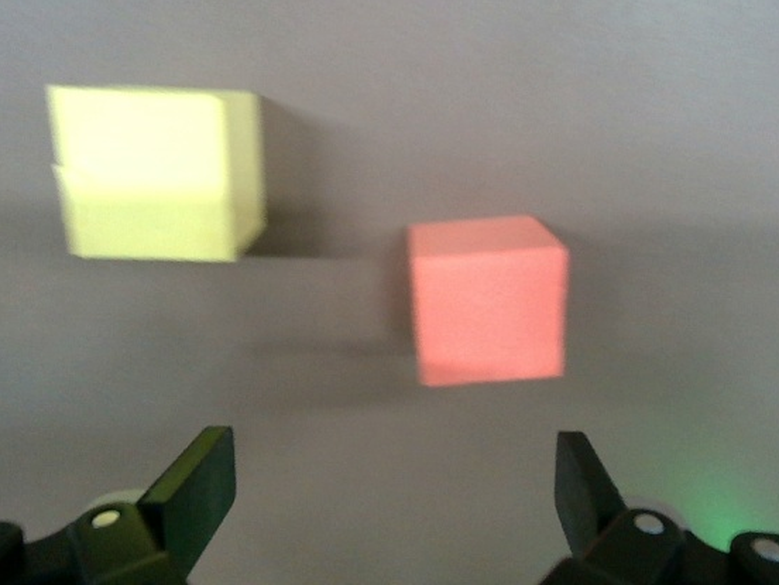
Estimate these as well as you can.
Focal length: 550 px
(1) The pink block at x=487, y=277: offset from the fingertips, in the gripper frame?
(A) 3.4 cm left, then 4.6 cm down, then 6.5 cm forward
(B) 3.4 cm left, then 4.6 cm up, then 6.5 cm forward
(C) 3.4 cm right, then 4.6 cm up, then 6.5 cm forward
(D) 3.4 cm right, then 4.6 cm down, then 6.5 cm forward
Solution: (C) 3.4 cm right, then 4.6 cm up, then 6.5 cm forward
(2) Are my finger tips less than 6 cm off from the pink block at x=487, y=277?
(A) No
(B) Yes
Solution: (A) No
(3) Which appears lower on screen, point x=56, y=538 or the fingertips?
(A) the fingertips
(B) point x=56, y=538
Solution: (B) point x=56, y=538
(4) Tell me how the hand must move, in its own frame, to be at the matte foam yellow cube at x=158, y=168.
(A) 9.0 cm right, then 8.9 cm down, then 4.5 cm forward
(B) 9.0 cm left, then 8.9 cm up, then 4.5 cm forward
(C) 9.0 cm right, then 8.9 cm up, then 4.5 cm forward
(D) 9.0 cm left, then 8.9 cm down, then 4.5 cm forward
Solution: (B) 9.0 cm left, then 8.9 cm up, then 4.5 cm forward
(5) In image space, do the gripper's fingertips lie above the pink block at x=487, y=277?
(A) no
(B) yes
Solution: (A) no
